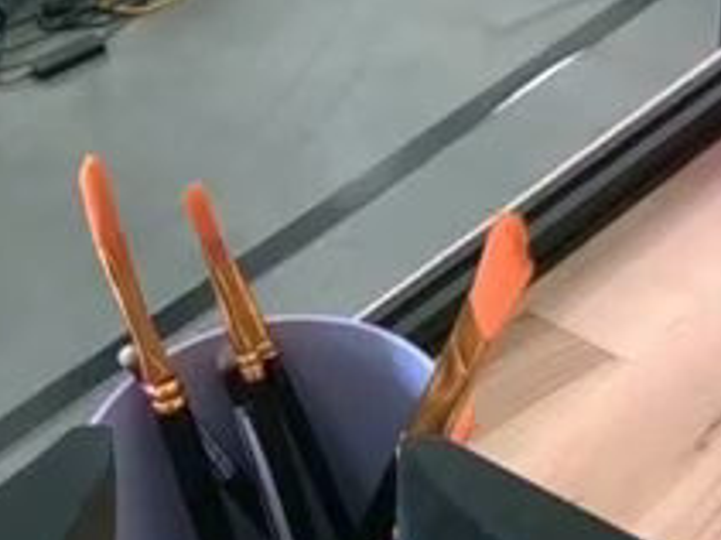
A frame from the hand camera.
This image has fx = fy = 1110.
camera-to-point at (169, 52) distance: 2.60 m
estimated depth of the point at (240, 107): 2.34 m
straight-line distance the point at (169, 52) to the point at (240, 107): 0.37 m
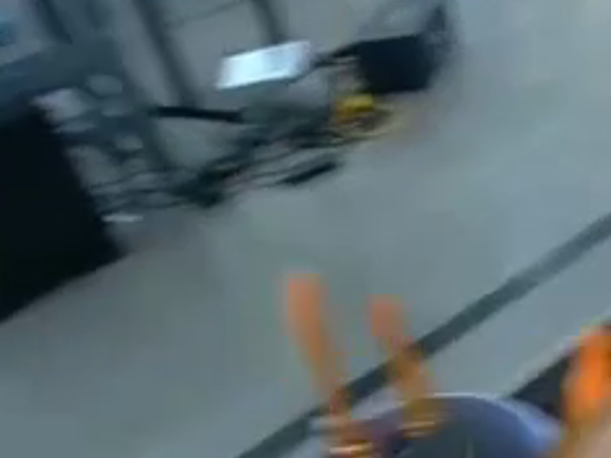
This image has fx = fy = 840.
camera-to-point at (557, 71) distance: 2.97 m
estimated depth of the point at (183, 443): 1.84 m
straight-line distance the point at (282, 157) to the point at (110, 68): 0.59 m
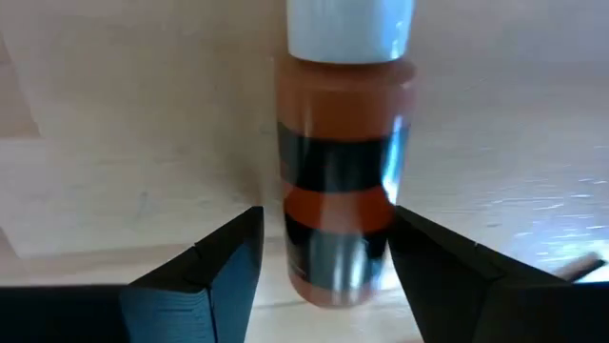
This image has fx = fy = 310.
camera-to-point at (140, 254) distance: 0.11 m
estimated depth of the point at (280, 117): 0.08 m
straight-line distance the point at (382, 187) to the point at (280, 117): 0.03 m
